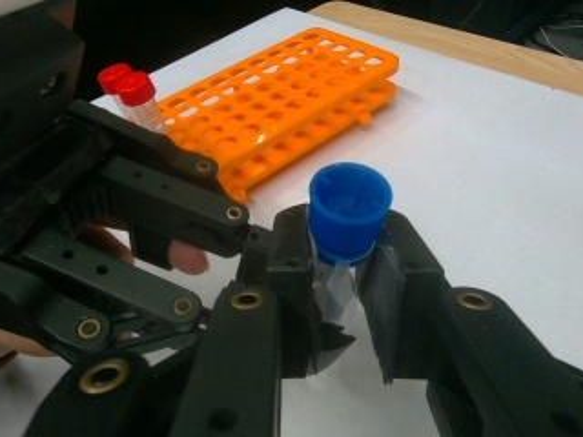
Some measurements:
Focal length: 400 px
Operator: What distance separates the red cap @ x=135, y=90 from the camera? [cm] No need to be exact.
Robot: 23 cm
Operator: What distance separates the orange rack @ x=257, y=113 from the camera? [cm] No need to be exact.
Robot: 32 cm
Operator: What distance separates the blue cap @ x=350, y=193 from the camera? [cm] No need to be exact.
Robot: 8 cm
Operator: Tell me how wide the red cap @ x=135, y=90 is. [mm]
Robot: 19 mm
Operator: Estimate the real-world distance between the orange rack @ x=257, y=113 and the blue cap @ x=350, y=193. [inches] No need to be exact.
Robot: 10 in
